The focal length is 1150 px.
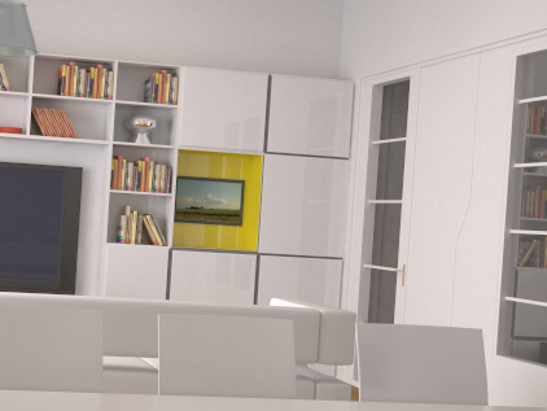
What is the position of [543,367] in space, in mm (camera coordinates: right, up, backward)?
(1525, -927, -6789)

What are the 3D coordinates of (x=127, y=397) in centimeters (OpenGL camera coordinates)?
(-42, -56, -329)

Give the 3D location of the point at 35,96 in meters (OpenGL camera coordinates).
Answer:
(-1.88, 0.87, -8.97)

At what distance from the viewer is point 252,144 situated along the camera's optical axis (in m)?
9.47

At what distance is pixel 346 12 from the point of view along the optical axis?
10050 millimetres

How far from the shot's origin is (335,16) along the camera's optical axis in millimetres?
10106

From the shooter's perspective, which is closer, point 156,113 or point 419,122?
point 419,122

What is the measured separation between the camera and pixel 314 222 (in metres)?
9.64

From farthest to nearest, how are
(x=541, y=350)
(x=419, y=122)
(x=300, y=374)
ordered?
(x=419, y=122) → (x=541, y=350) → (x=300, y=374)

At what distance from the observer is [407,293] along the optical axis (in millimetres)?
8531

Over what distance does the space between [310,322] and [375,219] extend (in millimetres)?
4078

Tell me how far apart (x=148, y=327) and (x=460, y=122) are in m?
3.39

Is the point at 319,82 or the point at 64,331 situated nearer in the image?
the point at 64,331

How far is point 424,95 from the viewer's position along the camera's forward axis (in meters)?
8.50

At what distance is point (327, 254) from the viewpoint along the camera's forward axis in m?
9.68

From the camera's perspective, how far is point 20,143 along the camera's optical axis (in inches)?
361

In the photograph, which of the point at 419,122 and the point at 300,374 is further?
the point at 419,122

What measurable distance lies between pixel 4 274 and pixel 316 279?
258 centimetres

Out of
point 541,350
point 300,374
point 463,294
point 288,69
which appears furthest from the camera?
point 288,69

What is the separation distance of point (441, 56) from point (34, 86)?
3.24m

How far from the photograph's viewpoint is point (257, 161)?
380 inches

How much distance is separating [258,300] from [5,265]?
2.09 metres

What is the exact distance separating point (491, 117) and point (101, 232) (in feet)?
10.8
